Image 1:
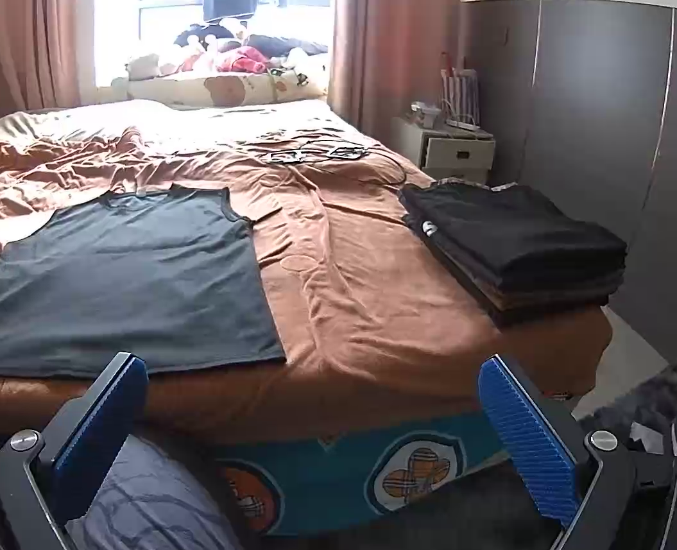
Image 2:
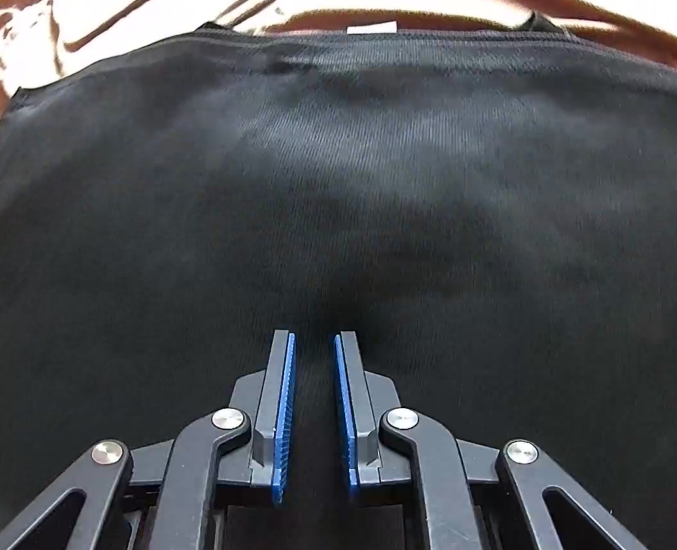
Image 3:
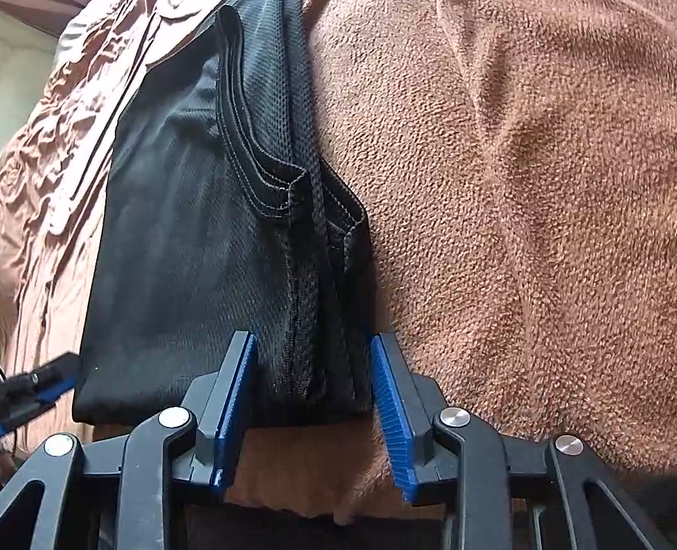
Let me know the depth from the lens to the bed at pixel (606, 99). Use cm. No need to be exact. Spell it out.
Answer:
Nine centimetres.
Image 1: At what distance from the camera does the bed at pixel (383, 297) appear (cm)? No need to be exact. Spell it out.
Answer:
Fifty-six centimetres.
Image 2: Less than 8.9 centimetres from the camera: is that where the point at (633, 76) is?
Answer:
No.
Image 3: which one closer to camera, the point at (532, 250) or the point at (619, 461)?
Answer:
The point at (619, 461).
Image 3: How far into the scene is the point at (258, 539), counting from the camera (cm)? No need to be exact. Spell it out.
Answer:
Fourteen centimetres.
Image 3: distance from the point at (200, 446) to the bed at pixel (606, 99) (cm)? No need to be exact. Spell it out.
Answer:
Fourteen centimetres.
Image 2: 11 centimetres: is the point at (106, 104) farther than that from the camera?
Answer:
Yes.
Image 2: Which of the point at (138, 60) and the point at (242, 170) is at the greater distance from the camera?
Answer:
The point at (138, 60).
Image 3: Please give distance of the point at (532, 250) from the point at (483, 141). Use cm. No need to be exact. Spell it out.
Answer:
Four centimetres.
